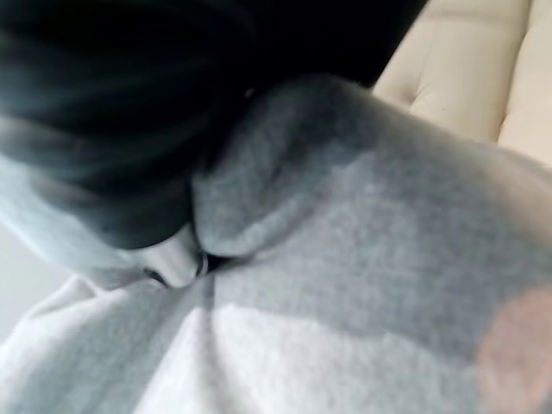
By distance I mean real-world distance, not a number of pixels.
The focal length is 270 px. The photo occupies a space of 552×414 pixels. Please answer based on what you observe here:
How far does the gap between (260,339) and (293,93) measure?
59mm

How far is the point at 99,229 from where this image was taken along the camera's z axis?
6.5 cm

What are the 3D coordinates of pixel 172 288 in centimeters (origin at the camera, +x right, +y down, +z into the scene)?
(-2.7, 2.1, 8.2)

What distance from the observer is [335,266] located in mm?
61

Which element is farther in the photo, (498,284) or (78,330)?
(78,330)

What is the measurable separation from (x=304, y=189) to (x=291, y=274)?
0.021 metres

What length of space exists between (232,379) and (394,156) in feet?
0.205

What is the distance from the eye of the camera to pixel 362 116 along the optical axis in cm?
6.5

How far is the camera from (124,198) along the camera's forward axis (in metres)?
0.061

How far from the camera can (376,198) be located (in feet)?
0.199

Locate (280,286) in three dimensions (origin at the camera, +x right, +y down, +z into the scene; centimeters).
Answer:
(0.4, 1.6, 6.6)

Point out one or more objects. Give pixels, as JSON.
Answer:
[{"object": "grey cloth", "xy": [362, 285]}]

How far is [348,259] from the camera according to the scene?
0.060 meters

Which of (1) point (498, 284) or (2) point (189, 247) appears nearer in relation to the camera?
(1) point (498, 284)

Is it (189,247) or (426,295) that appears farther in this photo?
(189,247)

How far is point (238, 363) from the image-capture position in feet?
0.211

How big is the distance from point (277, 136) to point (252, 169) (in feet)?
0.033

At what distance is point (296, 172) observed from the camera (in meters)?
0.066
